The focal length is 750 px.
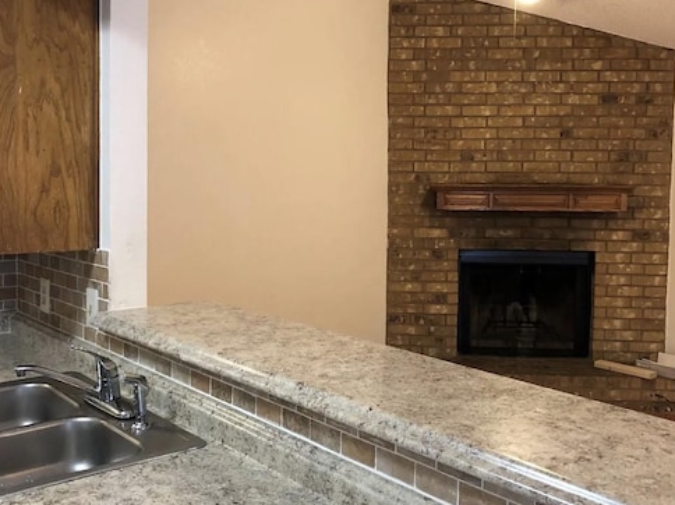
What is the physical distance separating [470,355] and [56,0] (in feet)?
12.7

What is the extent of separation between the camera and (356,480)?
4.57 feet

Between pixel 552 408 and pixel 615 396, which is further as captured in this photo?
pixel 615 396

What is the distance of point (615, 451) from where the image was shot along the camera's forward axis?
1066mm

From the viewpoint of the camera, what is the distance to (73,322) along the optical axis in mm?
2436

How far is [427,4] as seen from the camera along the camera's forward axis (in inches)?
197

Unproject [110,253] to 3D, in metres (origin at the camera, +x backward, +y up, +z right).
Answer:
(-2.22, 0.00, -0.66)

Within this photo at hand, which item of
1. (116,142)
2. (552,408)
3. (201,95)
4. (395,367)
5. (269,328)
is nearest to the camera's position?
(552,408)

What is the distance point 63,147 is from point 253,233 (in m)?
2.18

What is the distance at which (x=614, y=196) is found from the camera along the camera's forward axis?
16.0 ft

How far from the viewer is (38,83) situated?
211 centimetres

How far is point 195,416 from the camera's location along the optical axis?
183 cm

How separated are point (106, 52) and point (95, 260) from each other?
609 millimetres

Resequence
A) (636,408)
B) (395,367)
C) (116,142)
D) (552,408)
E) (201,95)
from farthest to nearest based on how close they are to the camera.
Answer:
1. (636,408)
2. (201,95)
3. (116,142)
4. (395,367)
5. (552,408)

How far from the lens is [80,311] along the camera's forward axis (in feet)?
7.83

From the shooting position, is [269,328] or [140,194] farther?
[140,194]

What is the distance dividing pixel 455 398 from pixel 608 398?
396 cm

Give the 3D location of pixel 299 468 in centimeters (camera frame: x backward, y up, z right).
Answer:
(-153, -43, -8)

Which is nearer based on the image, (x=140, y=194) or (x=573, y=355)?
(x=140, y=194)

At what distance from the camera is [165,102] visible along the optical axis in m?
3.85

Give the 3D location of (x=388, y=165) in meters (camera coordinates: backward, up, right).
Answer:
(-5.11, 0.59, 0.35)

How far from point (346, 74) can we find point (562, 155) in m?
1.56

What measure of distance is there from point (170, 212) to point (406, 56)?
206 cm
